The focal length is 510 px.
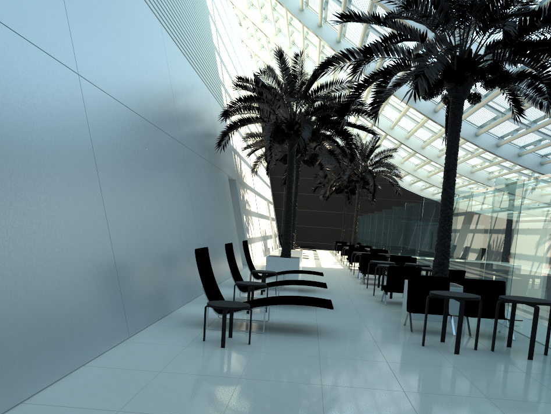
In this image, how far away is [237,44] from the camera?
102 feet

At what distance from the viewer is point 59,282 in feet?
16.2

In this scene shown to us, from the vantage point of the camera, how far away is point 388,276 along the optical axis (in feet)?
36.0

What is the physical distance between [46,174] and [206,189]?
8378 millimetres

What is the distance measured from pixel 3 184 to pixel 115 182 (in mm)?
2636

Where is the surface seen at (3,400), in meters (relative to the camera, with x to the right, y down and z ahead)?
(-2.08, 1.46, 3.70)

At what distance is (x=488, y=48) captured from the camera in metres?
10.4

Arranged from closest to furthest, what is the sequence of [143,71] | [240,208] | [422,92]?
[422,92] → [143,71] → [240,208]

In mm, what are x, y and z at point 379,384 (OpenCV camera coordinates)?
(1066, 1803, 4997)

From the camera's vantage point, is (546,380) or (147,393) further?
(546,380)

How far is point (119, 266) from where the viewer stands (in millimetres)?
6552

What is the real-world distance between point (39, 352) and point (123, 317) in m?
2.01

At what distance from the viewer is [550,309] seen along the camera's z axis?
22.7 ft

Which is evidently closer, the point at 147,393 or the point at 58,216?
the point at 147,393

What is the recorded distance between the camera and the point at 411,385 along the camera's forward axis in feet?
16.5

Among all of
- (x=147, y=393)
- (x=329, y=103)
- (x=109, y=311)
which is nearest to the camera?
(x=147, y=393)

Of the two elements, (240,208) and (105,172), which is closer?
(105,172)

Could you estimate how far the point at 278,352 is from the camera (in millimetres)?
6104

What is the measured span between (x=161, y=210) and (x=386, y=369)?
5.01m

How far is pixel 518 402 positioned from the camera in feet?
15.3

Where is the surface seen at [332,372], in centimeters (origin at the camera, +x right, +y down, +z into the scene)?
(62, 179, 535)

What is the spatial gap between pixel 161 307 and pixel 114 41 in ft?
13.4

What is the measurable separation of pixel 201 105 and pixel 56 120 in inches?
373
